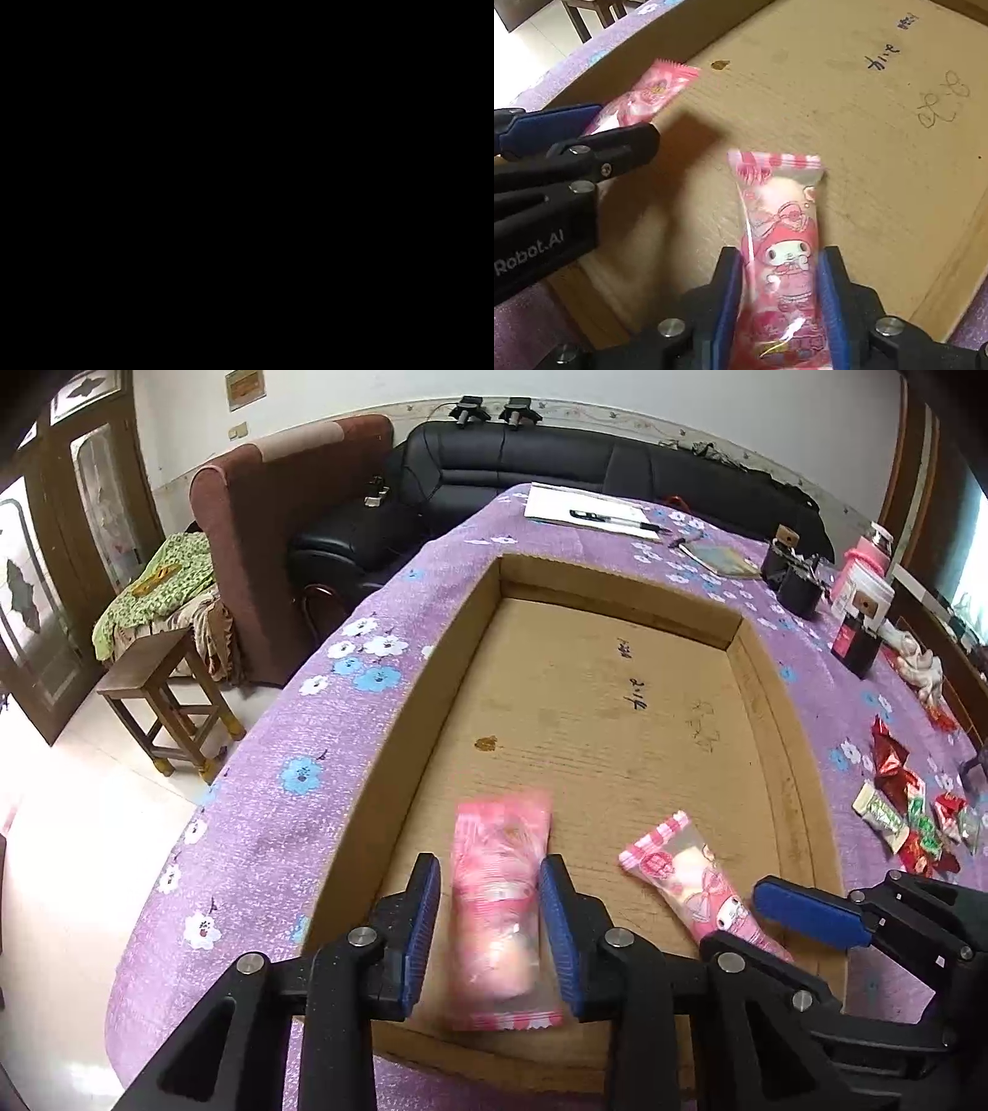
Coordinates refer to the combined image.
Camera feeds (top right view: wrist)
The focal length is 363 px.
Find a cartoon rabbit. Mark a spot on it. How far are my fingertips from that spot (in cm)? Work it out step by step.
Where the fingertips would meet: pixel (784, 262), depth ≈ 12.9 cm
Cartoon rabbit: pixel (783, 266), depth ≈ 11.9 cm
Ahead = object depth − fingertip depth = 11.9 − 12.9 = -1.0 cm
Right of the fingertips ≈ 0.0 cm
Down from the fingertips ≈ -0.1 cm
Straight-line distance = √(ahead² + right² + down²) = √((-1.0)² + 0.0² + (-0.1)²) = 1.0 cm
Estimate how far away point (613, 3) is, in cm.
104.6
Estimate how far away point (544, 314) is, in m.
0.136
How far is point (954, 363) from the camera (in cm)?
6.6
